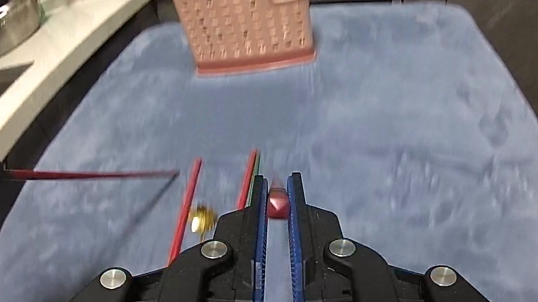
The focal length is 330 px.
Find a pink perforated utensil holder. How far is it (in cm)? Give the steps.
Pixel: (245, 19)
Edges: (182, 24), (309, 5)
Apparent span = √((309 - 182)² + (24 - 5)²) = 128 px
Physical span ≈ 18.1 cm
Depth = focal length × physical span / apparent span = 330 × 18.1 / 128 = 46.7 cm
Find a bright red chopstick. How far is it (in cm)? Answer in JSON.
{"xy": [195, 168], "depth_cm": 35.4}
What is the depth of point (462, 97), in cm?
36.8
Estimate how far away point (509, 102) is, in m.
0.346
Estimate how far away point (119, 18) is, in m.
0.701
